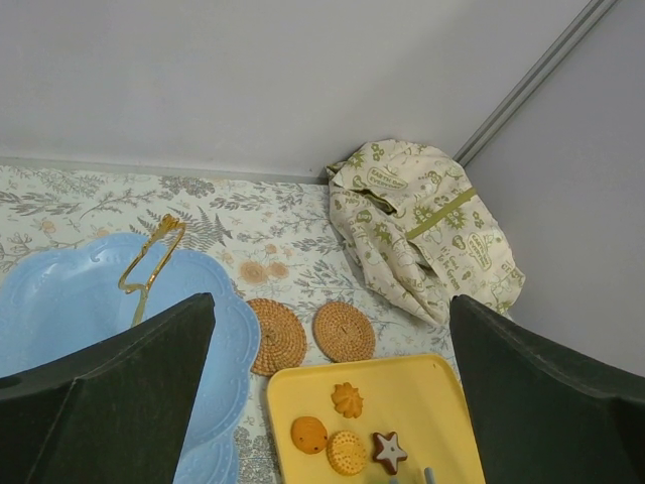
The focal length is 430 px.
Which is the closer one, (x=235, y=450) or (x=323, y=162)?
(x=235, y=450)

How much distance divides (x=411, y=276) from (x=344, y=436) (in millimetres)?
265

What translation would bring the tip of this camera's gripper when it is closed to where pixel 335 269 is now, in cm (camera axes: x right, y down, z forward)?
(1.7, 2.4, 53.7)

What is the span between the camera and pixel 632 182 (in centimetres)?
71.6

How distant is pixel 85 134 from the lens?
575 millimetres

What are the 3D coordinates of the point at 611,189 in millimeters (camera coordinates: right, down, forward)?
(511, -94, 743)

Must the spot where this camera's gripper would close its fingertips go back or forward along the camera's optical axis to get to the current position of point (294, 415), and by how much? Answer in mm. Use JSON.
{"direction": "forward", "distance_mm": 350}

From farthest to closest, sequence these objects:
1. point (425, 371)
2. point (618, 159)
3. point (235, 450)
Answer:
point (618, 159), point (425, 371), point (235, 450)

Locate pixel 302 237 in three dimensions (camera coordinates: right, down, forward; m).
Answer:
(-0.031, -0.007, 0.697)

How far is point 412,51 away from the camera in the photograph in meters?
0.678

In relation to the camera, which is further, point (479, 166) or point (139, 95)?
point (479, 166)

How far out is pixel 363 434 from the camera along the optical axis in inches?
20.61

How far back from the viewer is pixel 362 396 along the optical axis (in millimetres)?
556

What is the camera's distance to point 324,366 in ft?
1.791

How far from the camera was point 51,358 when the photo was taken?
24.1 cm

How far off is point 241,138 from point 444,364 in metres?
0.471

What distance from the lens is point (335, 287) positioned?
661mm

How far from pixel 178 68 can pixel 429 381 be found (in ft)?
1.788

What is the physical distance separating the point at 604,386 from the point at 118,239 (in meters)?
0.291

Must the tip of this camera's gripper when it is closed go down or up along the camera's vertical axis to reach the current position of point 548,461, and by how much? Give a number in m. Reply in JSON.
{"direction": "down", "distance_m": 0.020}

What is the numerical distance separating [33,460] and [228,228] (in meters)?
0.584

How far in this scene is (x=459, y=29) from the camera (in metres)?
0.676

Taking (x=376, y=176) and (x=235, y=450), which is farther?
(x=376, y=176)

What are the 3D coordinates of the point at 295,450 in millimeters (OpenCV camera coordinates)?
(-29, 229, 474)

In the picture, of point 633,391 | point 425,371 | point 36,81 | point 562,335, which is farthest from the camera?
point 562,335

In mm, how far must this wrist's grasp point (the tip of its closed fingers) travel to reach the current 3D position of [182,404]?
57

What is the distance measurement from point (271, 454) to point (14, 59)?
503 millimetres
